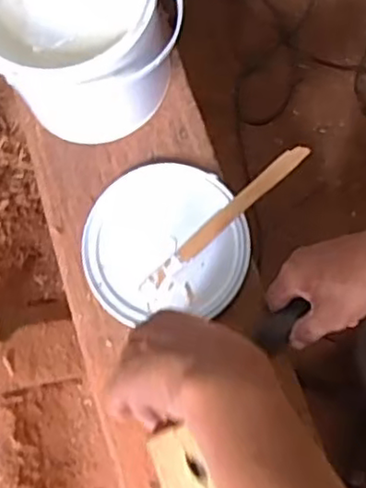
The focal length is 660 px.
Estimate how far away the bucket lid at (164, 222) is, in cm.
71.1
